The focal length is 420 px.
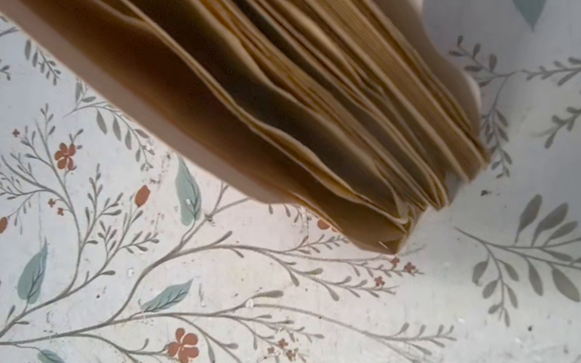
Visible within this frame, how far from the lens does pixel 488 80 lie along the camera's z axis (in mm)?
160

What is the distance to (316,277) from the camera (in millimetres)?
177

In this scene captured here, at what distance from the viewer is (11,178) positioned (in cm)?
24.1

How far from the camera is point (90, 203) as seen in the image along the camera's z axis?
0.222 m

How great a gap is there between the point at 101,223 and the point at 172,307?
5.4cm

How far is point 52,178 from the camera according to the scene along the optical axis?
0.759 ft

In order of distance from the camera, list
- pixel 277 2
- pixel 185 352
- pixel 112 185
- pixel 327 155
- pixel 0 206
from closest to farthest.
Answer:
1. pixel 277 2
2. pixel 327 155
3. pixel 185 352
4. pixel 112 185
5. pixel 0 206

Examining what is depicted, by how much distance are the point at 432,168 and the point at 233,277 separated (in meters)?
0.102

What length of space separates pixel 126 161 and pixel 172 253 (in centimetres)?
4.7

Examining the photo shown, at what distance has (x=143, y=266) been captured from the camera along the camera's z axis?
209 millimetres

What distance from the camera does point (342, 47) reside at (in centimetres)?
10.5

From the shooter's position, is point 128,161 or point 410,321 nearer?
point 410,321

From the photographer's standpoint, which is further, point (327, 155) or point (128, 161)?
point (128, 161)

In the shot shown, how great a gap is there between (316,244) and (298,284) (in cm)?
1.8

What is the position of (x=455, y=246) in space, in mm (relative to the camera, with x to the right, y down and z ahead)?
(65, 24, 158)

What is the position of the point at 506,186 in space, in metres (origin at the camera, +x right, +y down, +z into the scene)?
(0.083, 0.002, 0.154)

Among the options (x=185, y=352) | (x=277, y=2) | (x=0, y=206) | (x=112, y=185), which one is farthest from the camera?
(x=0, y=206)

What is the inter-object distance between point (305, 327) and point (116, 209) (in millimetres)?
107

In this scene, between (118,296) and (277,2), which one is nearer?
(277,2)

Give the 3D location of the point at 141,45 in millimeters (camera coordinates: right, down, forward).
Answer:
(-33, -28, 106)

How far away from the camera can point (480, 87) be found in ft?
0.527

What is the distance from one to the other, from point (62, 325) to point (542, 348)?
8.74 inches

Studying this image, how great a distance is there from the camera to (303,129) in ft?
0.378
